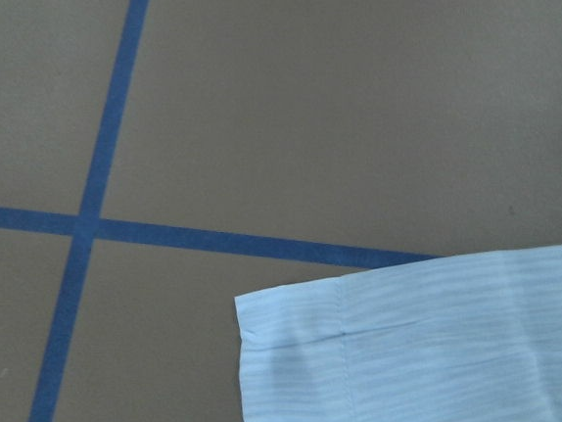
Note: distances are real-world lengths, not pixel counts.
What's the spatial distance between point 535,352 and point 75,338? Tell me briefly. Between point 535,352 and point 75,338, the distance is 205mm.
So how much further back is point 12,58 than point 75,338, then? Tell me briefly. Point 12,58 is farther from the camera than point 75,338 by 34mm.
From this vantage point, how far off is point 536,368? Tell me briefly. Point 536,368 has a depth from the camera of 204mm.
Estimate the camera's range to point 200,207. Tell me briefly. From the lens, point 200,207 is about 217mm away.
